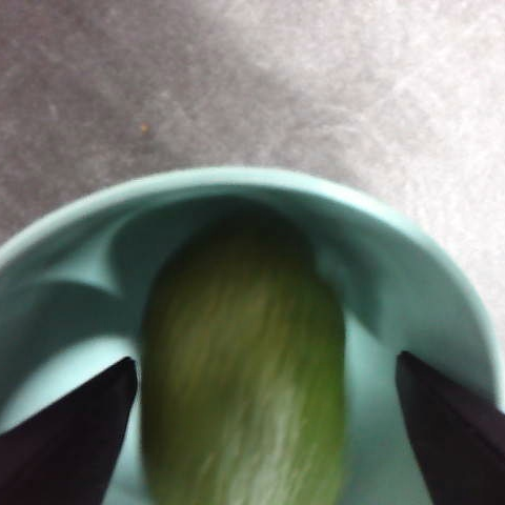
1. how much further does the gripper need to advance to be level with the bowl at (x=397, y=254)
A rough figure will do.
12 mm
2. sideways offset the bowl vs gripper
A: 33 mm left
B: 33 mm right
B
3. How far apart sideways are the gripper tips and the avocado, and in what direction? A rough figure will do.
6 mm left
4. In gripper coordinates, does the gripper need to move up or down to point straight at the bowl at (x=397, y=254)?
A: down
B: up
B
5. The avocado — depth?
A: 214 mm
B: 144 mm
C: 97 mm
C
